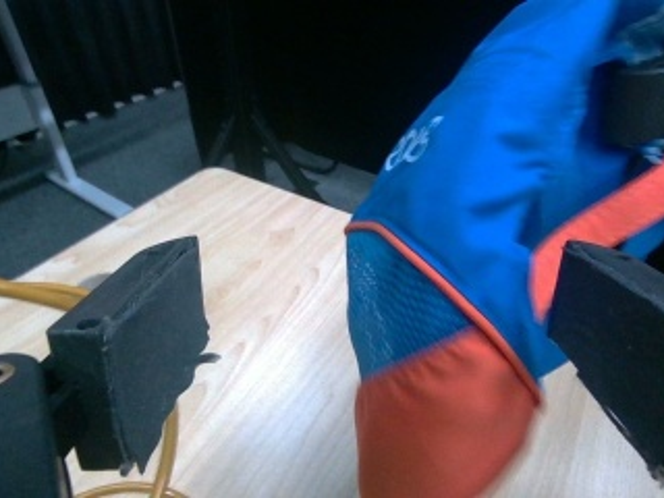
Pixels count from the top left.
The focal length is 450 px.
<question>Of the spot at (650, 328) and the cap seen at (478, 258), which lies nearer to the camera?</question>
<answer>The closer one is the spot at (650, 328).</answer>
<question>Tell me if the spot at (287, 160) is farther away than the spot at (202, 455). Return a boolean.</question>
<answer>True</answer>
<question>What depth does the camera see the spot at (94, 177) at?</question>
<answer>69.4 inches, roughly.</answer>
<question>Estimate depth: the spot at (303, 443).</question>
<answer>Somewhere near 13.1 inches.</answer>
